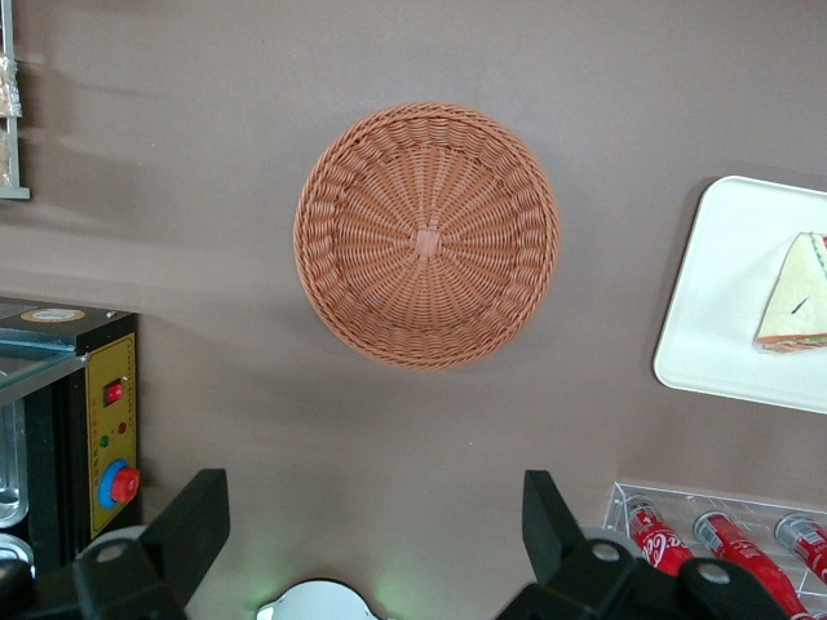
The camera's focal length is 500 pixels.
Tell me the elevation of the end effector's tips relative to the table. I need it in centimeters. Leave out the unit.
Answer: 46.6
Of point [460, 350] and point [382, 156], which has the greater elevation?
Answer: point [460, 350]
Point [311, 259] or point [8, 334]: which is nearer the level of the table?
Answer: point [311, 259]
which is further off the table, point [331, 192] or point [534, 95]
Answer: point [331, 192]
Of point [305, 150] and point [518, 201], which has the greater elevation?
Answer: point [518, 201]
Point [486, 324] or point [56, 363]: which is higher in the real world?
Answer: point [56, 363]
